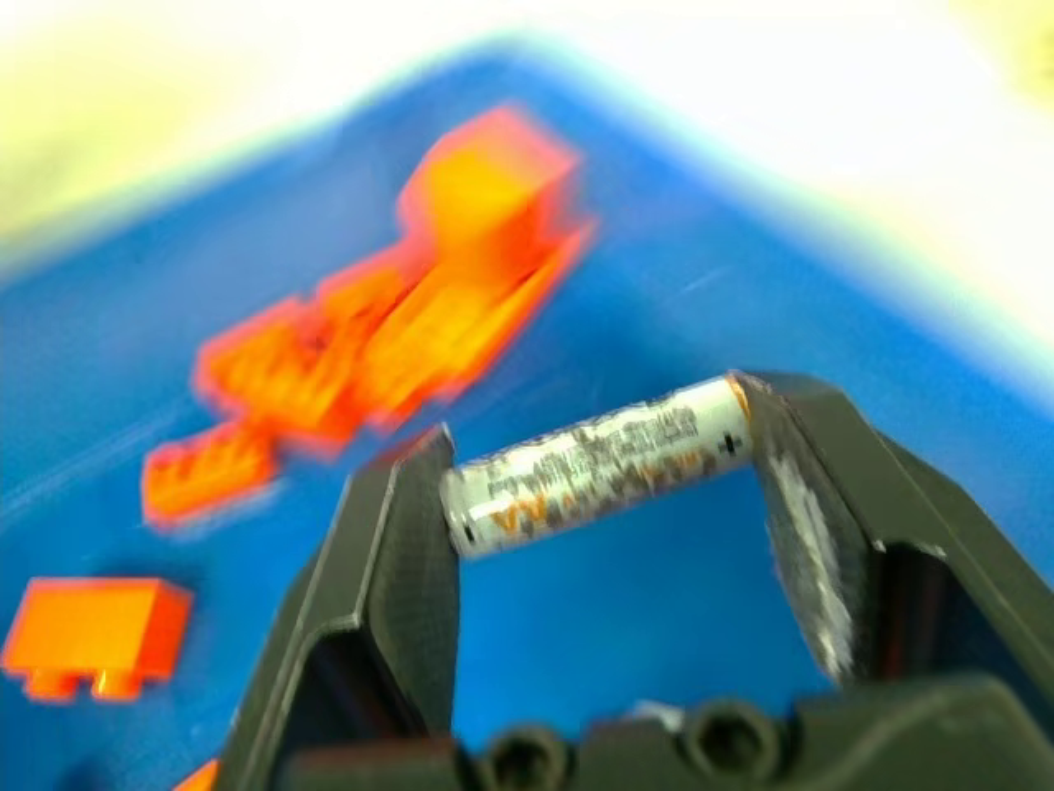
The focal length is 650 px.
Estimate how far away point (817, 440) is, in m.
0.07
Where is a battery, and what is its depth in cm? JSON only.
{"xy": [598, 465], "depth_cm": 9.2}
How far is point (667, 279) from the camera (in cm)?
17.6
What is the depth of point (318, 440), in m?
0.16
